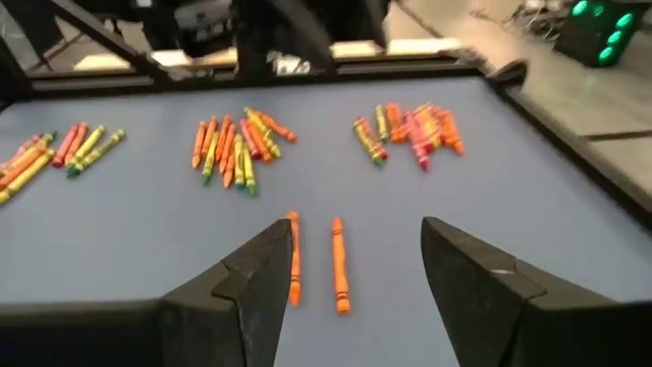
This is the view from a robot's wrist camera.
**Counting objects from the left edge of the photo, would the yellow crayon seen at (18, 182) be counted before the orange crayon seen at (342, 304)?
A) yes
B) no**
A

**Pushing the yellow crayon seen at (18, 182) over toward the orange crayon seen at (342, 304): left or right, camera view?
A) right
B) left**
A

**Hit the yellow-green crayon seen at (96, 154) sideways toward the farthest side edge of the frame. Which way is that, left or right?
A) right
B) left**
A

**If the camera fired its flash, would the orange crayon seen at (342, 304) catch more of that light than the yellow-green crayon seen at (96, 154)?
A) yes
B) no**
A

**Viewed upside down, would the orange crayon seen at (342, 304) look lower in the photo than the yellow-green crayon seen at (96, 154)?
A) yes
B) no**
B

**If a waterline drawn on the image rose steadily from its bottom edge, which of the orange crayon seen at (342, 304) or the yellow crayon seen at (18, 182) would it reach last?
A) the orange crayon
B) the yellow crayon**
B

